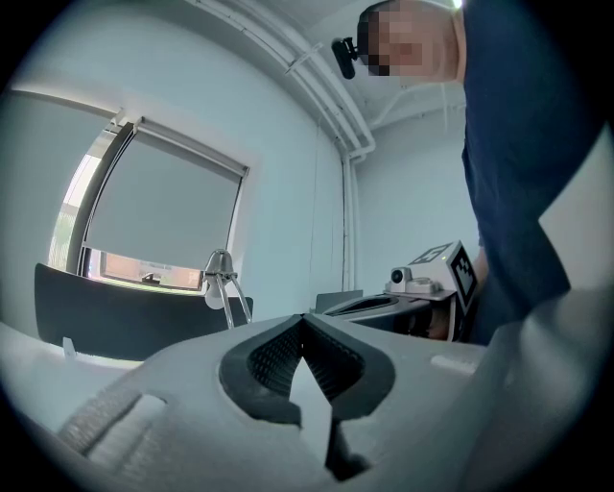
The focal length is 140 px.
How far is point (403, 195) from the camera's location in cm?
139.5

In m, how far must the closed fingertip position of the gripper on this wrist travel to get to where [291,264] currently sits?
0.796

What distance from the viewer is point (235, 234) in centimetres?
74.9

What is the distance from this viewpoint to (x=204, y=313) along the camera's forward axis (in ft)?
1.352

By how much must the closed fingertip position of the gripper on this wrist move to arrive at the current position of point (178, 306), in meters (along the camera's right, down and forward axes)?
(-0.417, 0.146, 0.244)

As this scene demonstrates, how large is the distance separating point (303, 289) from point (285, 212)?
1.720 feet

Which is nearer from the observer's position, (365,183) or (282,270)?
(282,270)

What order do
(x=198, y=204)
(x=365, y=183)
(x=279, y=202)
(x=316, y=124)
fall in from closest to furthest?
(x=198, y=204) → (x=279, y=202) → (x=316, y=124) → (x=365, y=183)

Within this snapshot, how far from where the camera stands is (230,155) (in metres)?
0.765

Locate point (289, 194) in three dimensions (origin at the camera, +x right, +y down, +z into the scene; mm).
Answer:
(-119, -340, 958)

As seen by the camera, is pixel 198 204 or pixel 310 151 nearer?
pixel 198 204

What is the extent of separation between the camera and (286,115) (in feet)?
3.411

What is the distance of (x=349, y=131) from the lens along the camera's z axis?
4.679 feet

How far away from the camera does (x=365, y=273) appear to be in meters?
1.462

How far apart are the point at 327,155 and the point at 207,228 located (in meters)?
1.420

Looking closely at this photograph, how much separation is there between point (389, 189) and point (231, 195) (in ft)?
5.329

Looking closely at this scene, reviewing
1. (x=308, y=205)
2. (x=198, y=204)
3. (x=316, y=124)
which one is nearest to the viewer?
(x=198, y=204)

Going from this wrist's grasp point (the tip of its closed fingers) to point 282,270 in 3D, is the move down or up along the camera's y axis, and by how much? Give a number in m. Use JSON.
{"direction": "down", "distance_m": 0.103}

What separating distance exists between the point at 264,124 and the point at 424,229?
5.535 ft

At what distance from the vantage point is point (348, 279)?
54.21 inches

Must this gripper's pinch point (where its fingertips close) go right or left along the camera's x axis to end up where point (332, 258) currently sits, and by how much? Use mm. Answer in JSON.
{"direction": "right", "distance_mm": 221}

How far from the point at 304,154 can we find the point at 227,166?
681 mm

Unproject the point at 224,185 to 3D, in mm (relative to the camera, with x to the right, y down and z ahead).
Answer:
(-492, -347, 761)

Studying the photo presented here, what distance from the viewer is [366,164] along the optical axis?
68.70 inches

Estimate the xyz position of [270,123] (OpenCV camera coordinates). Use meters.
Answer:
(-0.277, -0.917, 0.895)

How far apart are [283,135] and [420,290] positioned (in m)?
1.288
